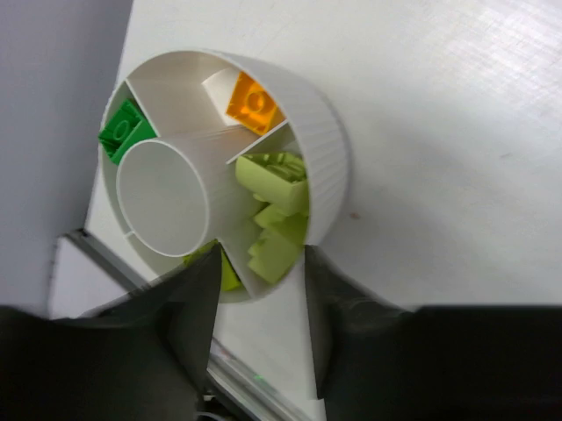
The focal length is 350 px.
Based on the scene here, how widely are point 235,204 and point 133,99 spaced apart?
94mm

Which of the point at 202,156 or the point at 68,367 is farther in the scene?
the point at 202,156

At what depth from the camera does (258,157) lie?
0.569ft

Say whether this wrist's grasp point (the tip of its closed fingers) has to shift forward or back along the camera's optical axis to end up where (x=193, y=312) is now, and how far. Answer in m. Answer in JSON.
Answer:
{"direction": "back", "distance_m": 0.052}

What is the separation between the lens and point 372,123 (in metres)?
0.233

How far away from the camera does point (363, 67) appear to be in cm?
22.5

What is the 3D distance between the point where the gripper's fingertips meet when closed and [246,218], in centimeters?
5.9

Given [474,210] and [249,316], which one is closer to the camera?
[474,210]

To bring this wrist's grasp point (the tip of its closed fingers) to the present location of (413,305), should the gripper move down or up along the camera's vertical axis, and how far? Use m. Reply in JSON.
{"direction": "down", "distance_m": 0.053}

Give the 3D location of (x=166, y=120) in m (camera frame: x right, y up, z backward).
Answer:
(-0.064, 0.055, -0.204)

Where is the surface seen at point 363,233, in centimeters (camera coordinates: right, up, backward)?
(6.7, -1.5, -26.0)

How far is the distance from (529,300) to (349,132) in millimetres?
162

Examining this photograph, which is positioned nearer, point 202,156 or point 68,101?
point 202,156

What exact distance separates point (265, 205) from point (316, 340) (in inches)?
4.77

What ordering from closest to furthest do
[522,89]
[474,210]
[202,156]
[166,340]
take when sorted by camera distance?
[166,340] < [202,156] < [522,89] < [474,210]

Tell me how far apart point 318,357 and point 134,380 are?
0.171ft

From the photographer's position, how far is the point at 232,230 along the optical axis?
0.656ft

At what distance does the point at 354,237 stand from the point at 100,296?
34.2 centimetres

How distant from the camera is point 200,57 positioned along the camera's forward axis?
0.191 metres

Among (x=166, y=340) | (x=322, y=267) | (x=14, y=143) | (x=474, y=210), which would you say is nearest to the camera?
(x=166, y=340)

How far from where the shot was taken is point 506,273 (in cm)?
22.4

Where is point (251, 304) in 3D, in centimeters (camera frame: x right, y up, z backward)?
(-2.2, -8.7, -33.1)

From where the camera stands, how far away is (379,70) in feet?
0.725

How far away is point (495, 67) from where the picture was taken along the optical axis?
7.65 inches

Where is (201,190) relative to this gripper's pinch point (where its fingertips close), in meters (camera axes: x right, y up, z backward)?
(-0.031, 0.028, -0.021)

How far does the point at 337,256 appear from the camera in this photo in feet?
0.904

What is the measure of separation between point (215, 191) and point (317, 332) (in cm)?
9.3
